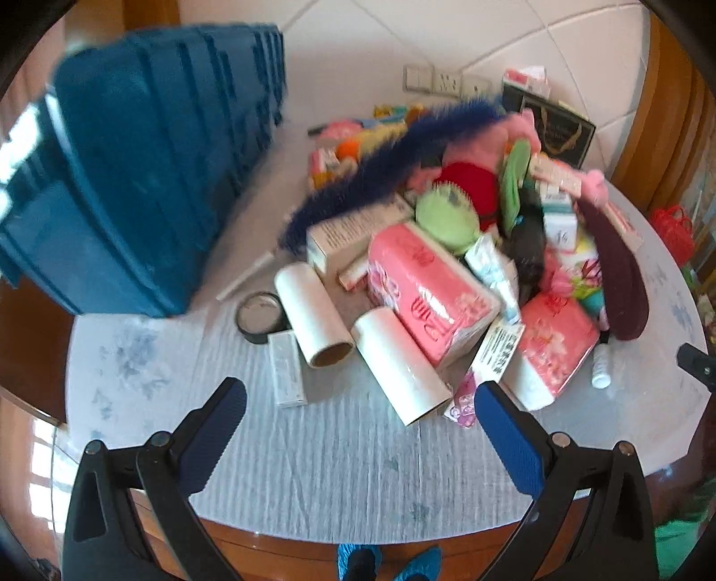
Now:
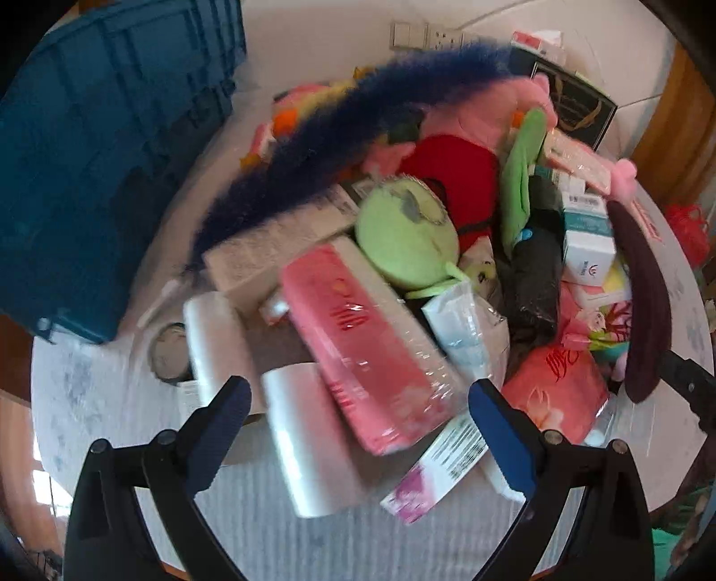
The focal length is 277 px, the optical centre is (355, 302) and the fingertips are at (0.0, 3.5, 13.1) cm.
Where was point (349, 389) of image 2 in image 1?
[426, 301]
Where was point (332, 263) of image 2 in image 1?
[407, 232]
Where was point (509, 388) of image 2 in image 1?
[521, 314]
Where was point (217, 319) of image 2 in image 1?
[310, 282]
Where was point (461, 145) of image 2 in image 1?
[472, 168]
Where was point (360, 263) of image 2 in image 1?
[423, 233]
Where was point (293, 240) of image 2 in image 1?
[372, 224]
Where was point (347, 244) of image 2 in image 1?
[412, 224]
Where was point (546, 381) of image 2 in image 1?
[546, 315]
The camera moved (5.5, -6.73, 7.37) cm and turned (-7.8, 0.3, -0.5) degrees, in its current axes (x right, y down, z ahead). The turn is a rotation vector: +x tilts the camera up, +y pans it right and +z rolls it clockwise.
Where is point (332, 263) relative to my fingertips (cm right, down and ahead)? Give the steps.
In image 1: (407, 232)
Lens distortion: small
Corrected for the turn = (407, 232) rotated by (7.8, -0.3, 0.5) degrees = (409, 191)
Disparity in x = 409 - 332 = 77 px
Pixels from centre = 409 - 355 = 54 px
Depth = (focal length * move right - pixels from centre * move ahead) / disparity = (277 * 5.5 - 54 * 7.37) / 77 = (1523.5 - 397.98) / 77 = 1125.52 / 77 = 14.6 cm
Right of the camera = (x - centre x) * depth / focal length = (332 - 355) * 14.6 / 277 = -1.2 cm
Down from the camera = (y - centre y) * depth / focal length = (263 - 302) * 14.6 / 277 = -2.1 cm
From the fingertips = (right, down, depth) - fingertips = (-1.2, -2.1, 14.6) - (0.0, 3.5, 13.1) = (-1.2, -5.6, 1.5) cm
Is that point where the fingertips would close? no
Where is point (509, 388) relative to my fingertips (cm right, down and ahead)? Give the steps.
In image 1: (521, 314)
Lens distortion: too large to triangulate
Depth ~ 14.5 cm
Right of the camera ~ 9.4 cm
Down from the camera ~ 5.3 cm
From the fingertips = (right, down, depth) - fingertips = (9.4, 5.3, 14.5) - (0.0, 3.5, 13.1) = (9.4, 1.8, 1.4) cm
Is that point where the fingertips would close? no
